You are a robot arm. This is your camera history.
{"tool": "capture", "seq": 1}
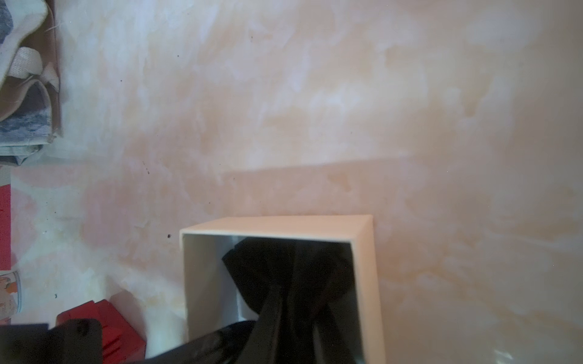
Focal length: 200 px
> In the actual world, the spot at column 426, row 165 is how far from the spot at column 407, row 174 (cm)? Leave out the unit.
0.7
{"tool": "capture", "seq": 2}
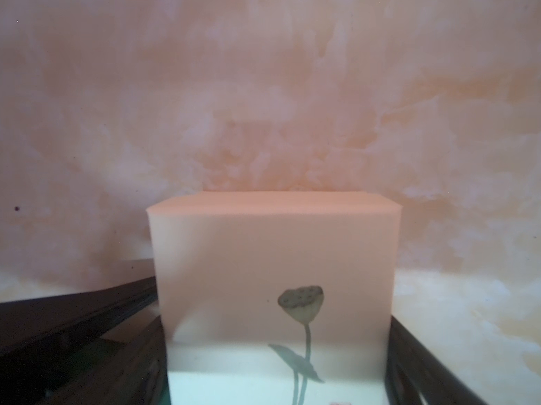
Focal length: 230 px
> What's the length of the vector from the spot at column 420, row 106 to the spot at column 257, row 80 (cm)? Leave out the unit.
7.5
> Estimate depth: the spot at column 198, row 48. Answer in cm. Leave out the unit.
11.1
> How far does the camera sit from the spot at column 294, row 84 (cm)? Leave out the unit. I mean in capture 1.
10.6
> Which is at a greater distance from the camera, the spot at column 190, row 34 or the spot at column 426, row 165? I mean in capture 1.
spot at column 190, row 34
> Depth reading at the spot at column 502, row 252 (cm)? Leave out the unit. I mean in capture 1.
6.9
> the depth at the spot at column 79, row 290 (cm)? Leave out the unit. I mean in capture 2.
15.0
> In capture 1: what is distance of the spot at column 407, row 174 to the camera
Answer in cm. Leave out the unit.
8.2
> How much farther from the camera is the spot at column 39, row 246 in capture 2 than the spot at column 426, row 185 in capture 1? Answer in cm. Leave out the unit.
6.8
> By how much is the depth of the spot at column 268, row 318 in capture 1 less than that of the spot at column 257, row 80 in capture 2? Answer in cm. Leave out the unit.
3.8
